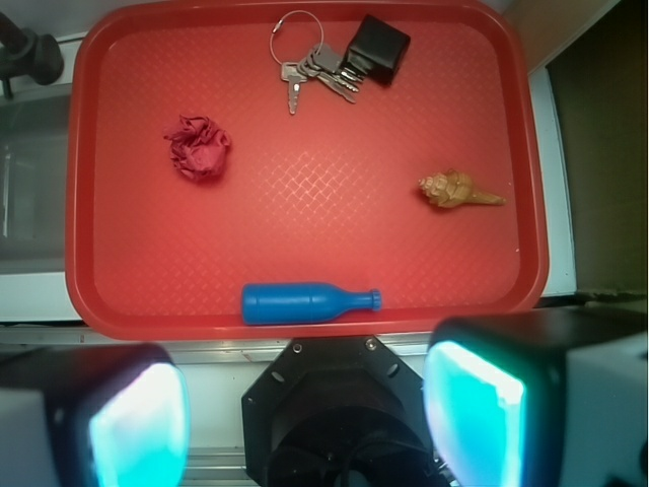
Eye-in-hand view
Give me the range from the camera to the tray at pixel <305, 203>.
11.4 inches

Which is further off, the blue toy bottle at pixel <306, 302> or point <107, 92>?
point <107, 92>

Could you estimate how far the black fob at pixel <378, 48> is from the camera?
11.1 inches

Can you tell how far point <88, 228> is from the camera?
11.1 inches

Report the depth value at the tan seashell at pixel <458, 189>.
11.0 inches

